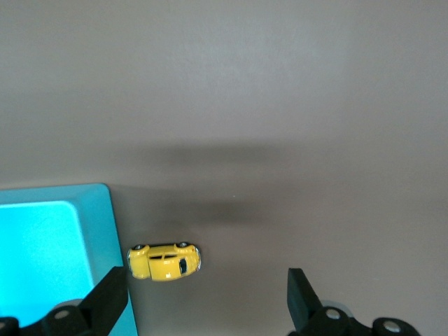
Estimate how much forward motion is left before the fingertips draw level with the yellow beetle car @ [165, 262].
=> 22.2 cm
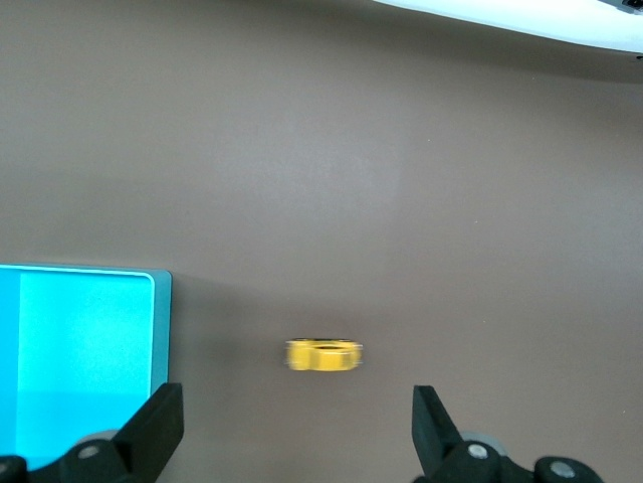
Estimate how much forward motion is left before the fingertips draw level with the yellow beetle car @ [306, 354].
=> 40.1 cm
